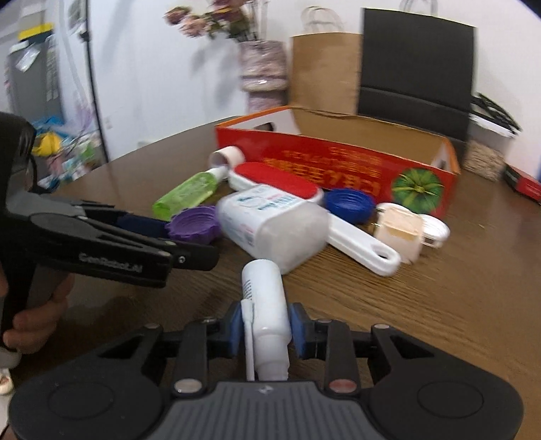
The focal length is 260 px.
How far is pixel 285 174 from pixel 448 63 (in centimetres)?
43.4

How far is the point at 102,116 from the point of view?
146.0 centimetres

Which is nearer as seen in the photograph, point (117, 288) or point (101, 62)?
point (117, 288)

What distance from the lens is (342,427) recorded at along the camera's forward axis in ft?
0.125

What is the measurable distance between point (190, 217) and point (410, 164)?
0.236m

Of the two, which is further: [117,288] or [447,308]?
[117,288]

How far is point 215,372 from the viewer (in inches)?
5.44

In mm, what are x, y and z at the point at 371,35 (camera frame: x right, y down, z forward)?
(216, -406, 438)

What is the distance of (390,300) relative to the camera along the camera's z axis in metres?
0.186

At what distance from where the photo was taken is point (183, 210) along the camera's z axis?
0.901 ft

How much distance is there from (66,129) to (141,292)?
2.391 meters

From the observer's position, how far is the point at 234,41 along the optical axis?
73.4 centimetres

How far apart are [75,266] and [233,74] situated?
878 millimetres

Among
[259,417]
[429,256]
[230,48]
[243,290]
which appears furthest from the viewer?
[230,48]

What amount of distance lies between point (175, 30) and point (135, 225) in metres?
1.023

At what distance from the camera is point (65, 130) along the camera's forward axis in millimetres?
1650

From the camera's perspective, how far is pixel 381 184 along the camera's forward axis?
28.3 cm

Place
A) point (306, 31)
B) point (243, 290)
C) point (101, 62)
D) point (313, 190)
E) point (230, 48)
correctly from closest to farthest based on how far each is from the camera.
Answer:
1. point (243, 290)
2. point (313, 190)
3. point (306, 31)
4. point (230, 48)
5. point (101, 62)

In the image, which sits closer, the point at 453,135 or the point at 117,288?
the point at 117,288

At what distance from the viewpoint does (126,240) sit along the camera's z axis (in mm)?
134

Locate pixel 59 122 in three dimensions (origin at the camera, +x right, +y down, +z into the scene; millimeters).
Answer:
(-1963, -990, 1761)

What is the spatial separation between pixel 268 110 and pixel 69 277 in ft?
1.431

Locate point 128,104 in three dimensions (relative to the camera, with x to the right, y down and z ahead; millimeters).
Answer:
(-784, -669, 1223)
